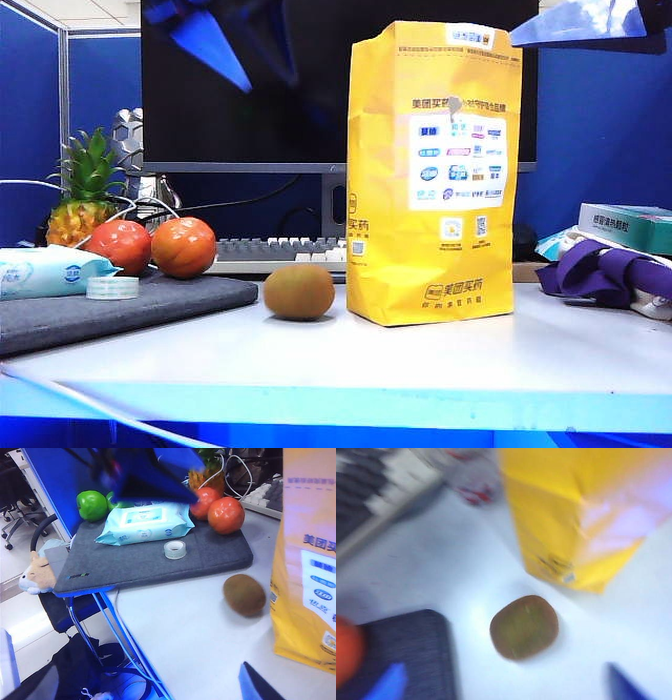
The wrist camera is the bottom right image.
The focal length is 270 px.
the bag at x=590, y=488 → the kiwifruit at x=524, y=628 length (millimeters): 181
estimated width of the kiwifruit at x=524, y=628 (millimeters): 73
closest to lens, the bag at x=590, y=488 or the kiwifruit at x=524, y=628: bag
